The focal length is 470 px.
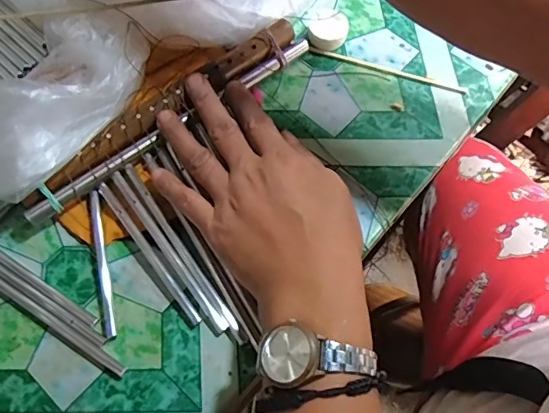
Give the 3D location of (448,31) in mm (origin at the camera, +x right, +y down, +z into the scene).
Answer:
(95, -96, 257)

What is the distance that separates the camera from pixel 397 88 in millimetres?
360

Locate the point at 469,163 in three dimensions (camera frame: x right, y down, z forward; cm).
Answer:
(22.6, -5.0, 54.3)

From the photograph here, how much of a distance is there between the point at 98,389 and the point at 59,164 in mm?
140

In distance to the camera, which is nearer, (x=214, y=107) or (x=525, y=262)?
(x=214, y=107)

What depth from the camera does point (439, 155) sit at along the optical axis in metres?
0.34

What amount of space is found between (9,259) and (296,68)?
0.24 m

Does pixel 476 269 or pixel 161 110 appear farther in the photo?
pixel 476 269

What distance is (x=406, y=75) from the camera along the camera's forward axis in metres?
0.36

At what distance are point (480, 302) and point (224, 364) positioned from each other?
26.1 cm

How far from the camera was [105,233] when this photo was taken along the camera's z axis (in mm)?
308

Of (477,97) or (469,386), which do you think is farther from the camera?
(477,97)

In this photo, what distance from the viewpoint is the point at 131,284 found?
0.30 meters

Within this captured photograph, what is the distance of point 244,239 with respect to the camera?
0.28 meters

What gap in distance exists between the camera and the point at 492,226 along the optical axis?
469mm

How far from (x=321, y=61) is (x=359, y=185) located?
110mm

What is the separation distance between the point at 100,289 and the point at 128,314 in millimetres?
25

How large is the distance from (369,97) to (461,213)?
21.6 centimetres

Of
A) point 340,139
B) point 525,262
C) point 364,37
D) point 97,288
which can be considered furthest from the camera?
point 525,262

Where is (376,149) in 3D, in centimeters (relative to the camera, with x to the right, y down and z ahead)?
(7.4, -4.1, 34.1)

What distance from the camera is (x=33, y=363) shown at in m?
0.28

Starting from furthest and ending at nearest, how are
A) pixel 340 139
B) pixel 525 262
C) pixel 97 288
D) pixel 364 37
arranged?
1. pixel 525 262
2. pixel 364 37
3. pixel 340 139
4. pixel 97 288

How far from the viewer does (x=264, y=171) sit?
0.936 ft
